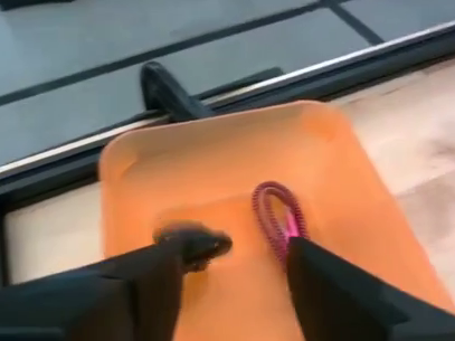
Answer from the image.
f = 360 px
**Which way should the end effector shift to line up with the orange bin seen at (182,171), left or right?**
Left.

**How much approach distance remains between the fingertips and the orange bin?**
0.121 meters.

